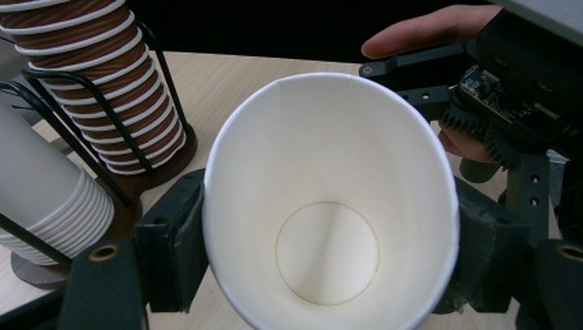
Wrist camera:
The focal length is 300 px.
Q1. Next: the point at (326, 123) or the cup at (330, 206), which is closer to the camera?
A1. The point at (326, 123).

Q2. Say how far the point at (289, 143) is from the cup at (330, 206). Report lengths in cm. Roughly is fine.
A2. Roughly 5 cm.

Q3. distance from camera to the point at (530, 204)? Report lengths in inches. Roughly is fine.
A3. Roughly 5 in.

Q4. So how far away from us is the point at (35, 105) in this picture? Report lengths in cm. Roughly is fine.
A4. Roughly 19 cm.

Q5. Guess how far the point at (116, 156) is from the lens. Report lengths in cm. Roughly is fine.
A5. Roughly 28 cm.

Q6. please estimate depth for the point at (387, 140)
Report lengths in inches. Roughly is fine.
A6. Roughly 3 in.

